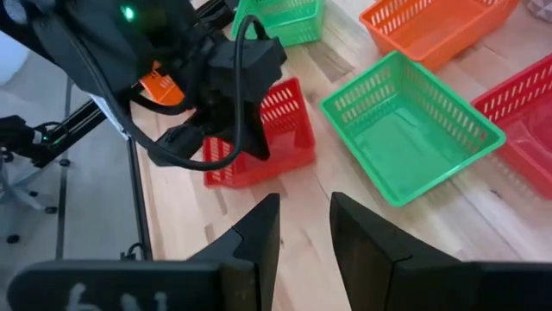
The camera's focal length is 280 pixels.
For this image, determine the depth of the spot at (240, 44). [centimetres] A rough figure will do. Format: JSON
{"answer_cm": 24}

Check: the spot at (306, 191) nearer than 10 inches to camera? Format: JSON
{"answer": false}

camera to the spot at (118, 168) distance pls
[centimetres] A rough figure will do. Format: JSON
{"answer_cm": 59}

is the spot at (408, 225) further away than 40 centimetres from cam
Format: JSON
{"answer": false}

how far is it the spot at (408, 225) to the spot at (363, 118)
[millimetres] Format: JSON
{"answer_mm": 145}

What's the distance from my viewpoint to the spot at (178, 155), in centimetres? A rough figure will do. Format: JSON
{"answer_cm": 24}

